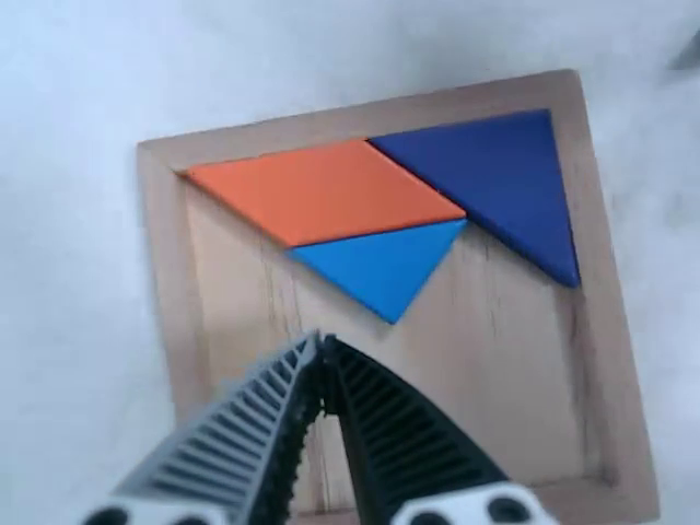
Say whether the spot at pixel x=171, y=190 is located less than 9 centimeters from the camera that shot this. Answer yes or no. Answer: No.
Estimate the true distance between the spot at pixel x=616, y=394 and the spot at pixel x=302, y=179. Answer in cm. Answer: 10.6 centimeters.
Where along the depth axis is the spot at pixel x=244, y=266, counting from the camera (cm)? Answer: 14.5 centimeters.
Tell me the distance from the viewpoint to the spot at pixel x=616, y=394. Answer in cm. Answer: 13.8 centimeters.
